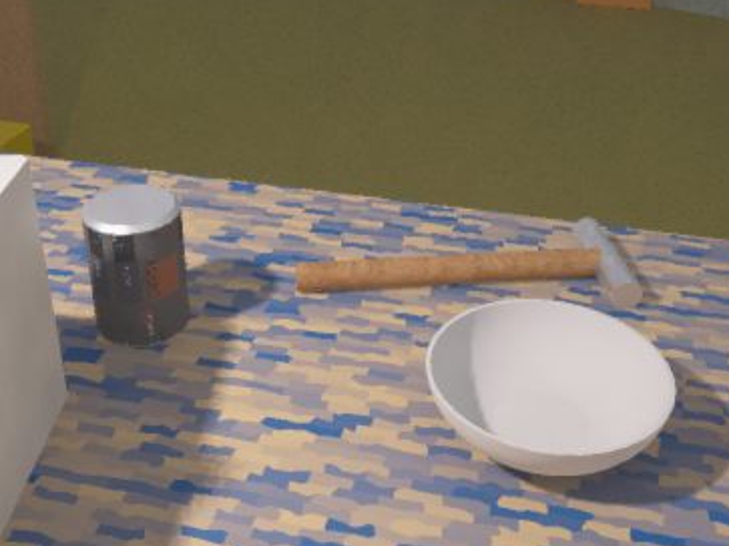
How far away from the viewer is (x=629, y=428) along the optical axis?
0.673 meters

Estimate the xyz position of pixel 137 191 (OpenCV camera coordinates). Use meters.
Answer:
(-0.176, -0.064, 0.750)

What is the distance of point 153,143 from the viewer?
107.88 inches

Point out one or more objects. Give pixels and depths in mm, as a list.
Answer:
- hammer [484,267]: 833 mm
- bowl [549,386]: 725 mm

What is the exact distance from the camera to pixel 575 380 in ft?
2.377

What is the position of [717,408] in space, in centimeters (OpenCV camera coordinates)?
(25.8, 9.7, 71.4)

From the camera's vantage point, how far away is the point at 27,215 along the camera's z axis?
24.25 inches

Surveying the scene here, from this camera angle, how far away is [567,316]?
2.408 feet

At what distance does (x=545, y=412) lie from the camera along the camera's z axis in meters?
0.701

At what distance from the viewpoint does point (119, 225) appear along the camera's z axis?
2.315 ft

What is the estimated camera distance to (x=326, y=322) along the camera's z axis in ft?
2.616
